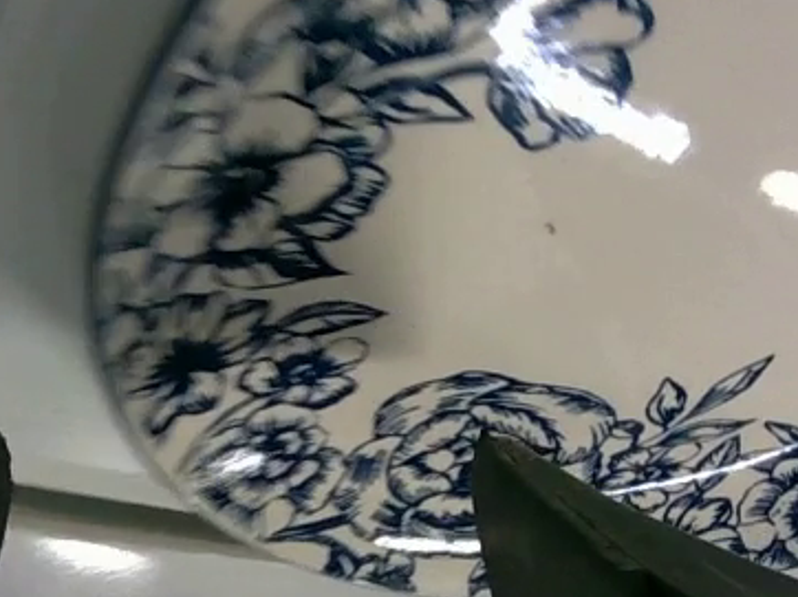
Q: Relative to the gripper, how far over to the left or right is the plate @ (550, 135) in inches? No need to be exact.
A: Right by 2 inches.
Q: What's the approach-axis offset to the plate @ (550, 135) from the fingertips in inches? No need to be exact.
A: 1 inch.
